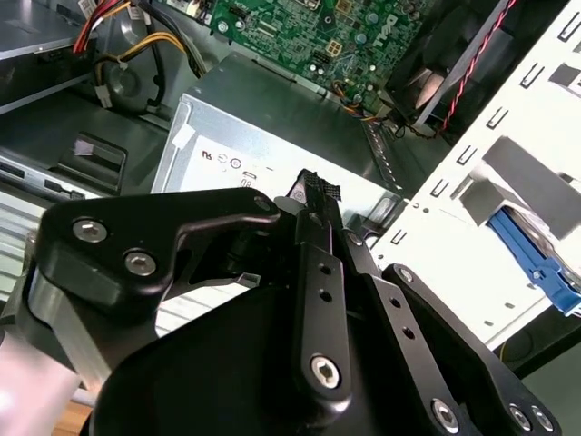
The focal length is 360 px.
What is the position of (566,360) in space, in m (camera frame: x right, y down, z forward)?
(1.332, 0.692, 1.709)

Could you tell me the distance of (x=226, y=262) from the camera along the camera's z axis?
0.105m

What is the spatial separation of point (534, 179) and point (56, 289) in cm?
33.9

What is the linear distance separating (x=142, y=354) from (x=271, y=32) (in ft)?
0.974

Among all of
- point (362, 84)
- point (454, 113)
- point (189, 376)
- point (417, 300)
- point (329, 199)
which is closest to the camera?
point (189, 376)

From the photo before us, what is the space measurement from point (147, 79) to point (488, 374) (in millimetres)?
349

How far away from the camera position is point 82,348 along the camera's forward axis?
0.067 meters

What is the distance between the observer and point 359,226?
0.222 m

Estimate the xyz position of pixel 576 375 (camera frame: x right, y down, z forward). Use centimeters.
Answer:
(133.5, 74.2, 165.5)

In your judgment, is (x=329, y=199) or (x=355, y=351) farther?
(x=329, y=199)

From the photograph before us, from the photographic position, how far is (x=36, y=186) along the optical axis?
0.215 metres

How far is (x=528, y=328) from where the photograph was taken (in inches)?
65.21

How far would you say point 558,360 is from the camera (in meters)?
1.735

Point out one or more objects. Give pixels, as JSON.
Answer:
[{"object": "white slotted case wall", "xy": [473, 192]}]

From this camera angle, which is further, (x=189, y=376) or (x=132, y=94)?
(x=132, y=94)

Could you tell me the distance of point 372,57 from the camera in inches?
11.97

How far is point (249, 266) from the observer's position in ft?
0.357

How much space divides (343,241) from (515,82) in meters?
0.119
